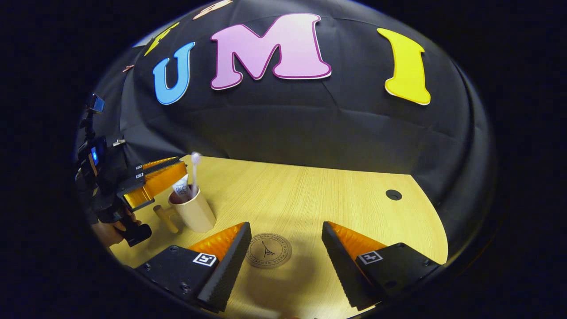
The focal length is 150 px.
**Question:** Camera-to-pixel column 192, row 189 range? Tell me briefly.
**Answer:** I'd estimate 25 cm.

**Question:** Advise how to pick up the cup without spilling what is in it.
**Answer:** Grip its sides gently and keep it upright.

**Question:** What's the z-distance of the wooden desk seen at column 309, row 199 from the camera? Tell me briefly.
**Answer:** Approximately 35 cm.

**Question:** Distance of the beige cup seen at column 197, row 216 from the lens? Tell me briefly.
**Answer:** Around 24 cm.

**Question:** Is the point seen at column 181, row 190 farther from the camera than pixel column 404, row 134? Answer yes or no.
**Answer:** no

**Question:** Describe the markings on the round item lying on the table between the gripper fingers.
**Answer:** It has a dark circular emblem with a tower-like shape in the middle and a ring around it.

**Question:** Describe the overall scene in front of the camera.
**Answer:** A fisheye view shows a light wooden table with a cup holding a few slender items, a round emblem, and a second gripper reaching in from the left. Behind the table hangs a black cloth decorated with large colourful letters. The camera's own black and orange gripper fingers are visible at the bottom.

